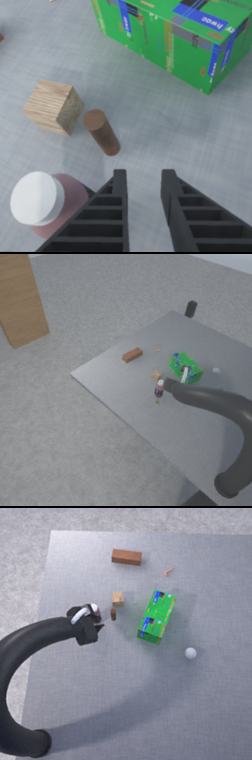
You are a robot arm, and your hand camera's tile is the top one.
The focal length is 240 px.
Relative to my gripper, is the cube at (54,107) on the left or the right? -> left
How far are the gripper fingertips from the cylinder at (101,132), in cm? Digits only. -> 7.8
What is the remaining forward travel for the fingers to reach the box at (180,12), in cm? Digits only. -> 13.0
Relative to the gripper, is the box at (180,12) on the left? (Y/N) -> N.
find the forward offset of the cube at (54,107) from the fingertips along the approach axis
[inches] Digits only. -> 4.8
